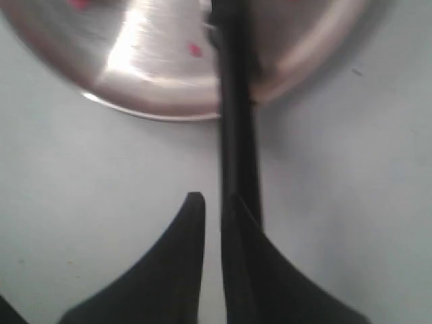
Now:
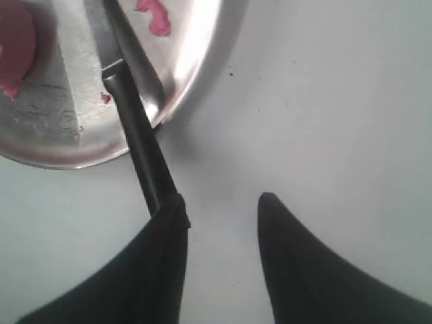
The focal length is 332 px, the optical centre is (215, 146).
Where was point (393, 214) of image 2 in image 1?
out of view
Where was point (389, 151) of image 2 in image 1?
out of view
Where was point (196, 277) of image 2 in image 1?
hidden
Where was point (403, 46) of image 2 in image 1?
out of view
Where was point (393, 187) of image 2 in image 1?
out of view
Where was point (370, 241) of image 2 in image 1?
out of view
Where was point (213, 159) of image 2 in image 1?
[307, 160]
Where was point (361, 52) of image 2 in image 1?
out of view
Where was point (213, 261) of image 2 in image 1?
hidden
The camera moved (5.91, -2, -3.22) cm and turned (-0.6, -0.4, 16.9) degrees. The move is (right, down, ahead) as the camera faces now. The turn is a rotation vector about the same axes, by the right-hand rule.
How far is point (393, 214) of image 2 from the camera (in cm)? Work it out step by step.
Same point in image 1: out of view, so can't triangulate
Depth: about 21.1 cm
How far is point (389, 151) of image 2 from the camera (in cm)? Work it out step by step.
Same point in image 1: out of view, so can't triangulate
Depth: about 20.7 cm
